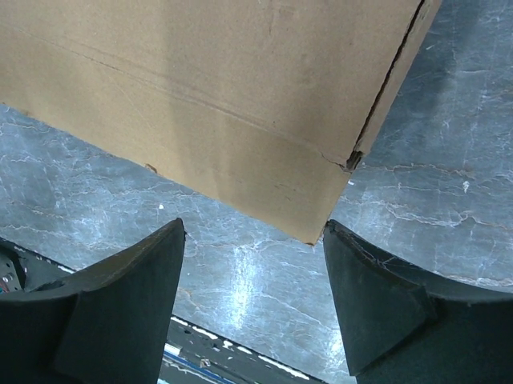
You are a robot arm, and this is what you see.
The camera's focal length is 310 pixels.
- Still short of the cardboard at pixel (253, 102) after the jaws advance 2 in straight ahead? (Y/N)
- N.
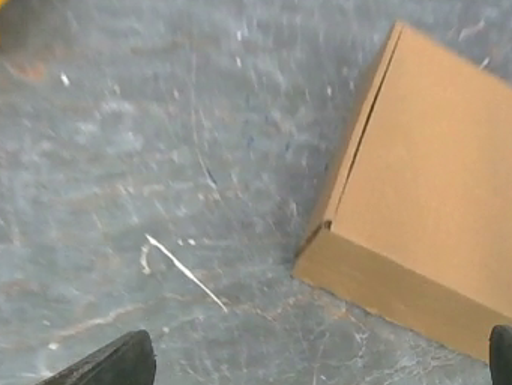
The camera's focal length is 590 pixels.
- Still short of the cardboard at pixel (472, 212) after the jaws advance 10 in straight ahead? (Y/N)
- N.
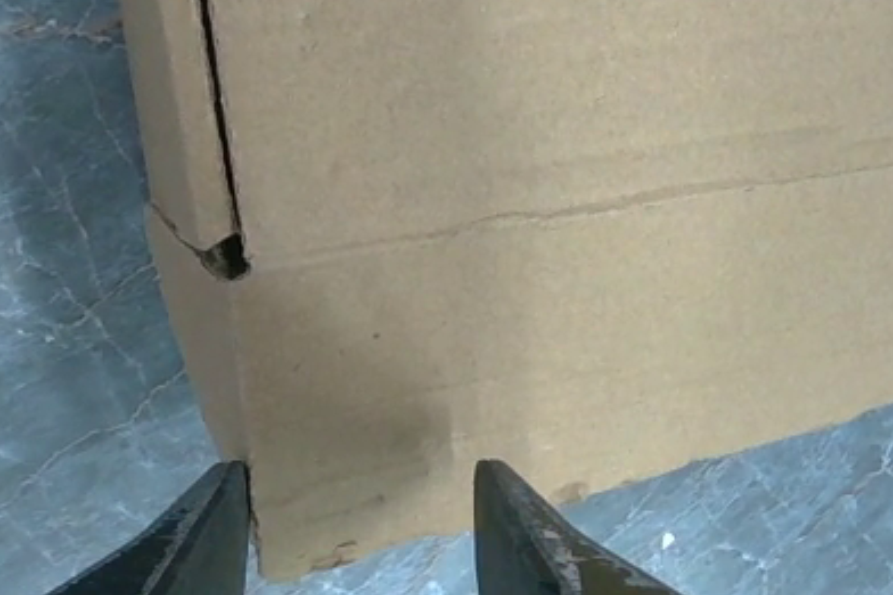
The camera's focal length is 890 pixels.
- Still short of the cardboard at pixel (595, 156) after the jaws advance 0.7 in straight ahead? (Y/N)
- Y.
